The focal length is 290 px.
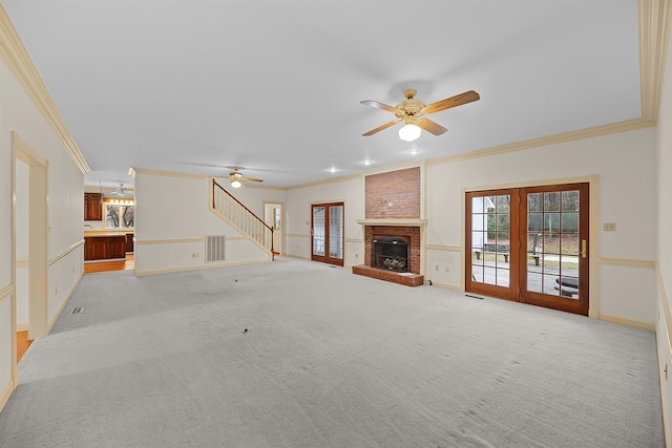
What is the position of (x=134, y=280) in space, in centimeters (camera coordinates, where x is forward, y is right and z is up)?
(650, -454, -128)

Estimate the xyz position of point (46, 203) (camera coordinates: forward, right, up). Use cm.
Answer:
(339, -341, 25)

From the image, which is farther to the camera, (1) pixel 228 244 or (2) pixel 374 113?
(1) pixel 228 244

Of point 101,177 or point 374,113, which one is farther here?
point 101,177

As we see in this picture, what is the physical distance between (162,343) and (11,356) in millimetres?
1147

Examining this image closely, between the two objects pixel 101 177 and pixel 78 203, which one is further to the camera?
pixel 101 177

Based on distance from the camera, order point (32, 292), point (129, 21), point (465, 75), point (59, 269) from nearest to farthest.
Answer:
point (129, 21) < point (465, 75) < point (32, 292) < point (59, 269)

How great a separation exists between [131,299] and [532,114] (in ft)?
21.8

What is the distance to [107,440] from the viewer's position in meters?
1.78

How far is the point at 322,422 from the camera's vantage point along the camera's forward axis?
195 cm

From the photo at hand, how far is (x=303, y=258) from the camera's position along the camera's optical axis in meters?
10.1

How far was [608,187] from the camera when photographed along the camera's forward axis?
3945mm

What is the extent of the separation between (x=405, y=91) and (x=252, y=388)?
2.98m

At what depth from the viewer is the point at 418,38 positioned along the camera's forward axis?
2.06m

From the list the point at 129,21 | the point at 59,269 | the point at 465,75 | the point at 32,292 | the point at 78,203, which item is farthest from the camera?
the point at 78,203

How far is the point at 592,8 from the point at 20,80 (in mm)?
4386

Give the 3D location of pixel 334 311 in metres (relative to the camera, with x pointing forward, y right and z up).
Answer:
(4.30, -0.02, -1.30)

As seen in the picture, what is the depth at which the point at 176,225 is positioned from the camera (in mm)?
7723

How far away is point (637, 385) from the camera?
2402 millimetres

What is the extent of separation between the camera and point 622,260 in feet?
12.6

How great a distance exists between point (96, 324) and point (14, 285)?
168cm

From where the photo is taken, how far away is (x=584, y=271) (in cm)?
418

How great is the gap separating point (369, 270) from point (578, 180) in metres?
4.23
